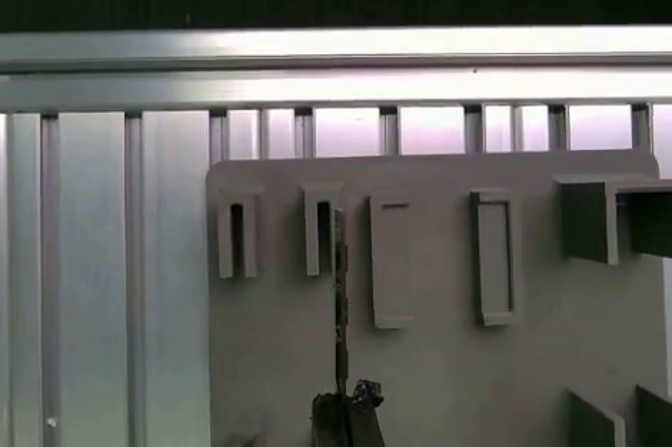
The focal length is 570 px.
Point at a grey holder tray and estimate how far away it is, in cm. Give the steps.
Pixel: (505, 272)
Edges: (211, 342), (664, 330)
Size in the image = sqrt((664 - 211)^2 + (342 - 330)^2) = 453 px
Real size: about 20.7 cm
Depth = focal length * real size / size in the image = 570 * 20.7 / 453 = 26.0 cm
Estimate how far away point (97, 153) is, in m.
0.26
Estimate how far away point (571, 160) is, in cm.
25.8
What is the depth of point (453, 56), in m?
0.26
